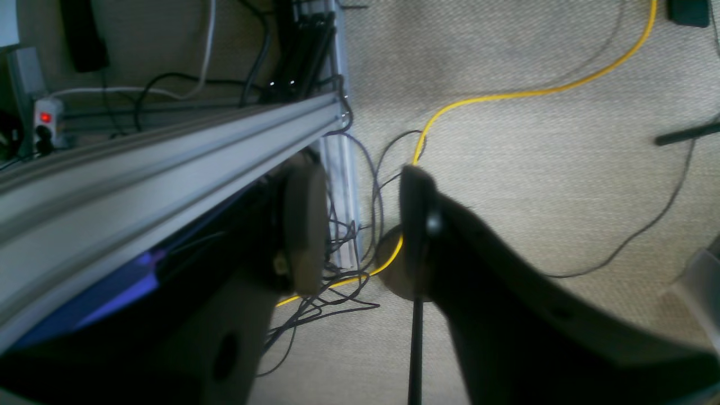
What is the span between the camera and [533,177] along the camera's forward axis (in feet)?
2.06

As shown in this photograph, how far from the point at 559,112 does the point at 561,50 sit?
10.6 centimetres

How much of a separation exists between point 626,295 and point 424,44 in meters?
0.70

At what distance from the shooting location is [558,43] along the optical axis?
21.15 inches

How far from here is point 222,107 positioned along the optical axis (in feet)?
2.37

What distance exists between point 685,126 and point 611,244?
0.833 feet

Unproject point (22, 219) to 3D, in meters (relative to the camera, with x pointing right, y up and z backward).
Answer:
(-0.145, -0.007, -0.129)

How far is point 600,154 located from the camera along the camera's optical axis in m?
0.59

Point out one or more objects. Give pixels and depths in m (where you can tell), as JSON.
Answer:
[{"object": "yellow cable", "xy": [506, 96]}, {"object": "lit red switch", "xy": [45, 117], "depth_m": 0.766}, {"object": "grey extruded aluminium rail", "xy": [170, 163], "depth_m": 0.206}]

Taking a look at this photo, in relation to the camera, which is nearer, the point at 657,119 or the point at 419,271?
the point at 419,271

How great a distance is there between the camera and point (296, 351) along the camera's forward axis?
0.97 meters

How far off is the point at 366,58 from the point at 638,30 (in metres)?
0.47

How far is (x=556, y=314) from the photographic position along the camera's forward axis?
0.05 metres

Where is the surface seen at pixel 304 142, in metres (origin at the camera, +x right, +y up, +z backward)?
(-0.078, 0.084, -0.425)

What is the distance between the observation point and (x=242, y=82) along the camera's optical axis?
692mm

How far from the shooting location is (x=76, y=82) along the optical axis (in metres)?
0.78

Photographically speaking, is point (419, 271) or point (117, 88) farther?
point (117, 88)

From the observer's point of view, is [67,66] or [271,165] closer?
[271,165]
